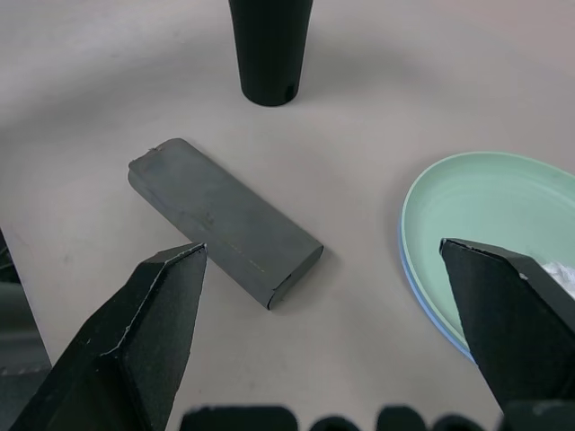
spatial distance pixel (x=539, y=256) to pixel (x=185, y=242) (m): 0.095
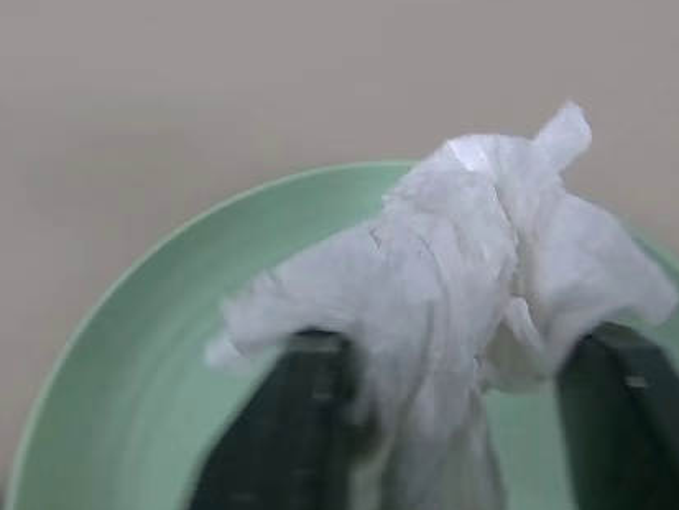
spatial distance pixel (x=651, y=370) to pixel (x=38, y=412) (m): 0.156
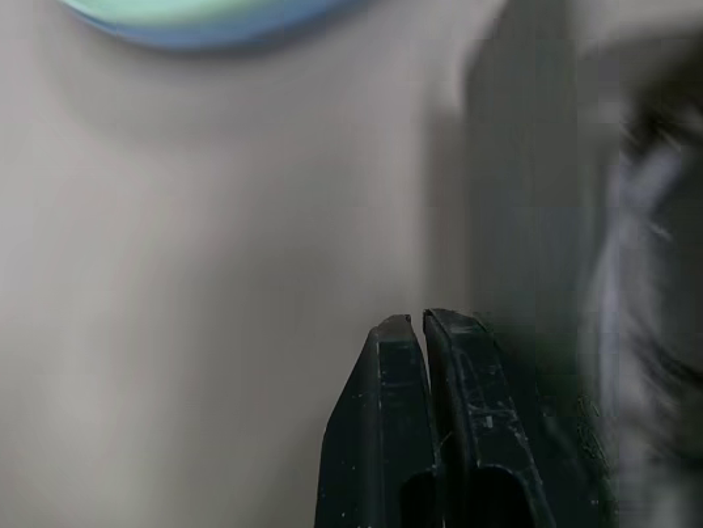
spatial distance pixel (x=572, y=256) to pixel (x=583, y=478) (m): 0.034
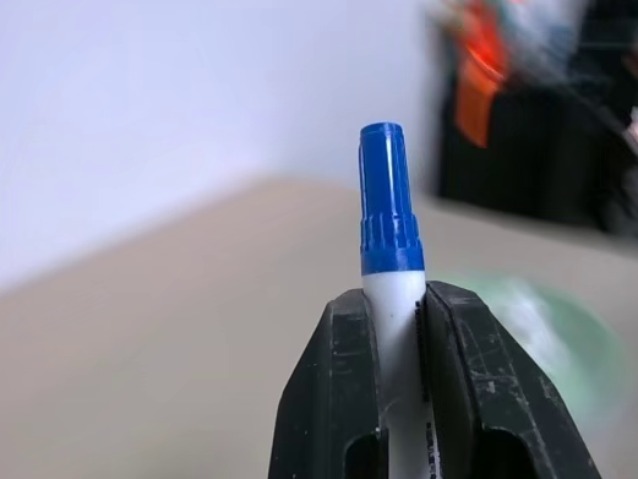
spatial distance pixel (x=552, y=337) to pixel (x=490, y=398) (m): 0.384
